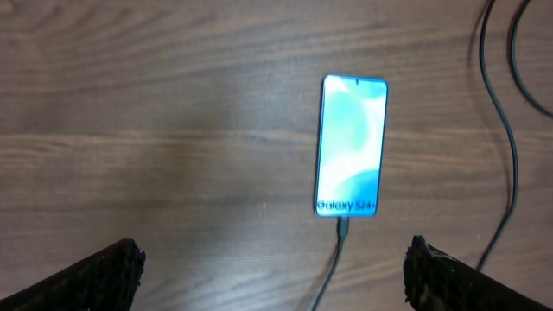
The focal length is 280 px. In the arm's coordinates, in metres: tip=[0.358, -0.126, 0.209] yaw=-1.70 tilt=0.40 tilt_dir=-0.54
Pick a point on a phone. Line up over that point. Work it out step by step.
Phone: at (354, 94)
Where the gripper would land: (242, 168)
Offset right in the picture ≈ 0.122 m
Offset up in the picture ≈ 0.083 m
Picture right, in the arm's axes = (cos(yaw), sin(yaw)) = (cos(-1.70), sin(-1.70)) = (-0.129, -0.992)
Picture up, in the arm's axes = (-sin(yaw), cos(yaw)) = (0.992, -0.129)
Move = offset right × picture right + offset up × picture up = 0.122 × (-0.129, -0.992) + 0.083 × (0.992, -0.129) = (0.067, -0.132) m
Target = tip + move = (0.358, -0.126) + (0.067, -0.132) = (0.425, -0.258) m
Distance to move = √(0.067² + (-0.132)²) = 0.148 m
Lined up to begin with (within 0.02 m)? 0.148 ≥ 0.02, so no
